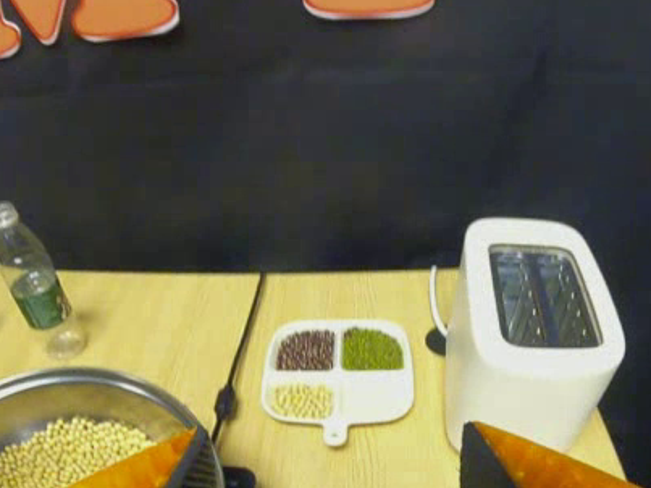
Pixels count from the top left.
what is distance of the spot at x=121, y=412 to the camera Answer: 363 millimeters
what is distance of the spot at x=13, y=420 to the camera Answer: 341 millimeters
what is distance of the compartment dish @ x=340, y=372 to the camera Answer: 458 millimeters
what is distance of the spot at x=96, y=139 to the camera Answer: 550 millimeters
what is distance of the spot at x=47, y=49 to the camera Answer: 477 millimeters
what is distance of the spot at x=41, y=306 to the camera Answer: 439 millimeters
